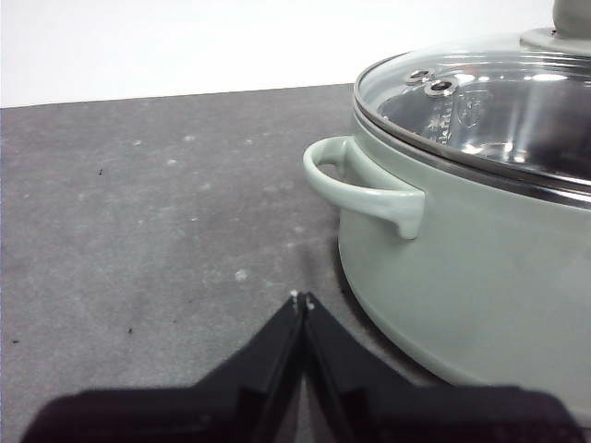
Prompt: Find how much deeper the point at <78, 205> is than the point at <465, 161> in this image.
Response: 248 millimeters

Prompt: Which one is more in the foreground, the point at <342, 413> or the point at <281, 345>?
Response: the point at <342, 413>

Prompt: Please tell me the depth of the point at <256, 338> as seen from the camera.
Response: 100 millimeters

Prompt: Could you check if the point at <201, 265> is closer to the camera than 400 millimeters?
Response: yes

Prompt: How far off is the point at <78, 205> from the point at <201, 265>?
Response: 171 millimeters

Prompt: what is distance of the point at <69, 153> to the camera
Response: 520 millimeters

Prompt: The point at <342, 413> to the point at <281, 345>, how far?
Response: 26 millimeters

